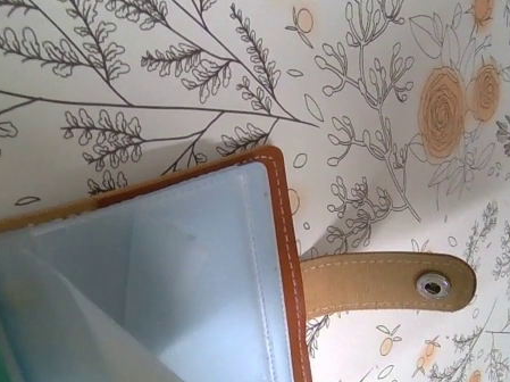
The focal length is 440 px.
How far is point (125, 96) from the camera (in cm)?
10.3
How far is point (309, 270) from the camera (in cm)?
14.7
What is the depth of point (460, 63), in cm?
19.2
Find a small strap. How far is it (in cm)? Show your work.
Position in the image: (351, 280)
Edges: (304, 287), (474, 278)
Apparent span = √((474 − 304)² + (287 − 278)²) = 170 px
Physical span ≈ 5.2 cm
Distance = focal length × physical span ÷ apparent span = 440 × 5.2 ÷ 170 = 13.5 cm
